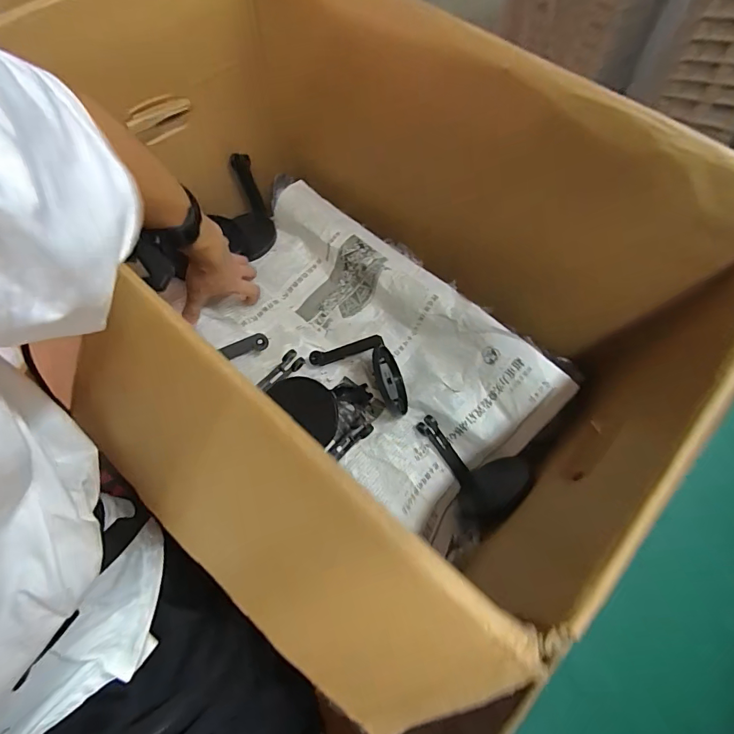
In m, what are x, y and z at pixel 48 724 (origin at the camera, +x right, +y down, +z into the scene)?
(-0.232, 0.261, 0.310)

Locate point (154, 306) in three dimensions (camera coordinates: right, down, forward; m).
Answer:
(-0.129, -0.036, 0.256)

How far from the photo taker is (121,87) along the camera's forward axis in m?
0.486

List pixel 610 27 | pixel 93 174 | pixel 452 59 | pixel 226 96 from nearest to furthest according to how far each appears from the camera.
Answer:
pixel 93 174 → pixel 452 59 → pixel 226 96 → pixel 610 27

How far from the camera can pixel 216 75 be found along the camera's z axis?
0.539 meters

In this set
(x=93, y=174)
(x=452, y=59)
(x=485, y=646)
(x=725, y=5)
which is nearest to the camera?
(x=485, y=646)

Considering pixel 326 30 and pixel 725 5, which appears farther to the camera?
pixel 725 5

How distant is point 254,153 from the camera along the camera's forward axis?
2.153 ft

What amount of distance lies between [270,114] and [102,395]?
18.55 inches

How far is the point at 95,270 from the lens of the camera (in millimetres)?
206

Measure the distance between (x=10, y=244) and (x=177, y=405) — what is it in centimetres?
15.8

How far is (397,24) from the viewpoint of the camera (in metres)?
0.426

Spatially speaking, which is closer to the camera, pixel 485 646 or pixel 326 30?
pixel 485 646

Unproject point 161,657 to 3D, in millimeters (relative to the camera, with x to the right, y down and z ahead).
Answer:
(-172, 244, 355)

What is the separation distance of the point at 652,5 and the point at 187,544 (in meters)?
1.542

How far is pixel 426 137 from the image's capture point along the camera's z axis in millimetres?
571

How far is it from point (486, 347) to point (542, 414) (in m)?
0.111

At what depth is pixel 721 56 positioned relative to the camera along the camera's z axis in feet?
3.167

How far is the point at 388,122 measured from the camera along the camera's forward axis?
564 mm

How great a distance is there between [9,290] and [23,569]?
0.220 m

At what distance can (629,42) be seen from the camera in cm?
113.4

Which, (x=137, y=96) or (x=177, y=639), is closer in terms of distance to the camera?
(x=177, y=639)

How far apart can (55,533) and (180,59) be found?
1.734 ft
